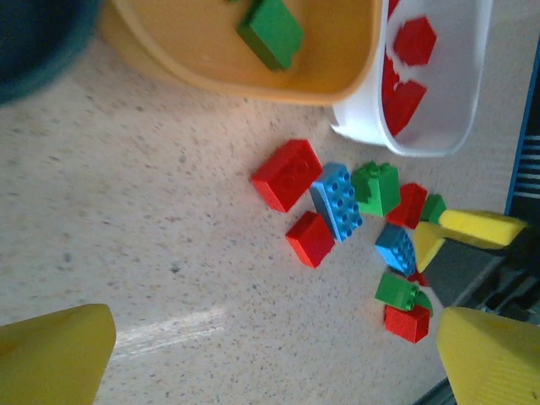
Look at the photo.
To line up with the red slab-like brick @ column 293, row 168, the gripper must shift right.
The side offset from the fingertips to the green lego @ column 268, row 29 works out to 0.5 cm left.
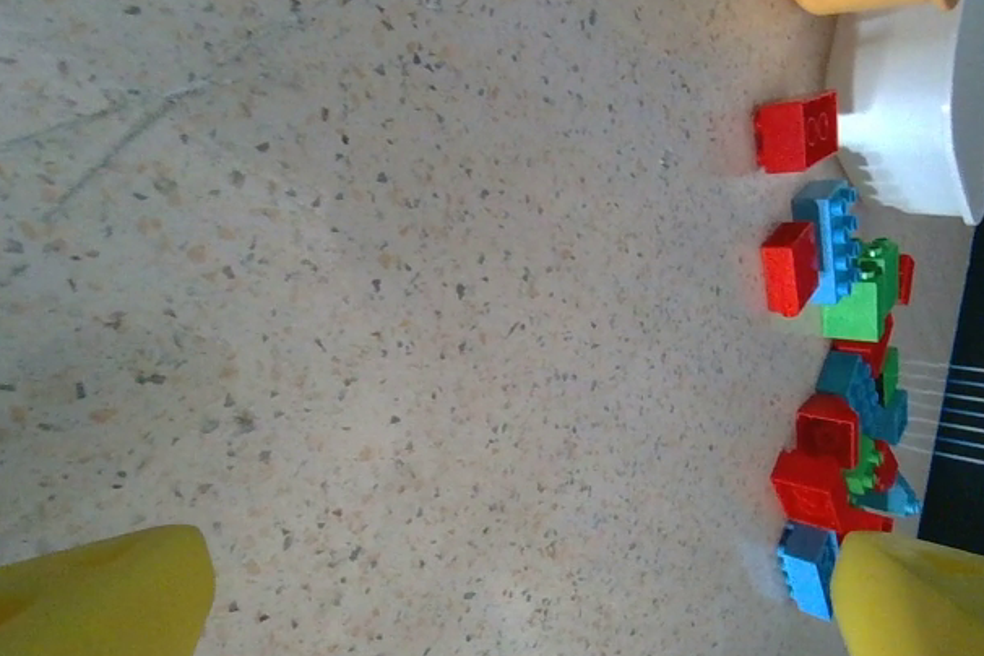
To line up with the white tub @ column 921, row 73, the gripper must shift right.
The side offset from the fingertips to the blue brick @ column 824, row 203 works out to 15.9 cm right.
